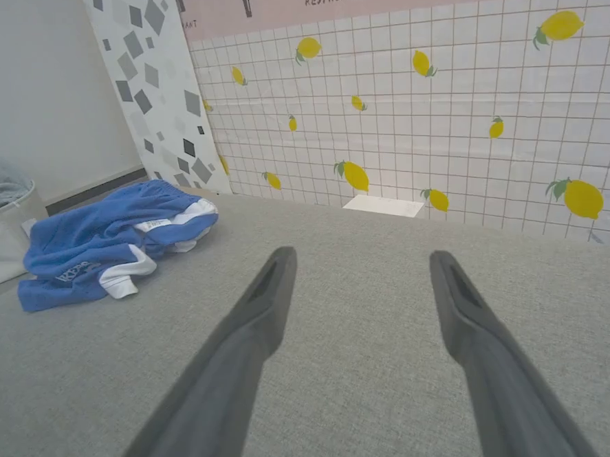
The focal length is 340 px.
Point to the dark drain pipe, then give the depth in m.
I can't spot any dark drain pipe.

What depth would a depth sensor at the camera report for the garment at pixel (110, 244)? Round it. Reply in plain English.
Estimated at 0.38m.

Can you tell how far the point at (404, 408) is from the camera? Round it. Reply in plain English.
Close to 0.20m.

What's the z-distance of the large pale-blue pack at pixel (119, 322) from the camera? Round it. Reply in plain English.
I don't see any large pale-blue pack in this image.

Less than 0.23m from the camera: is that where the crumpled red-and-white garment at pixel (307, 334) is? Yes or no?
The camera can't see the crumpled red-and-white garment from here.

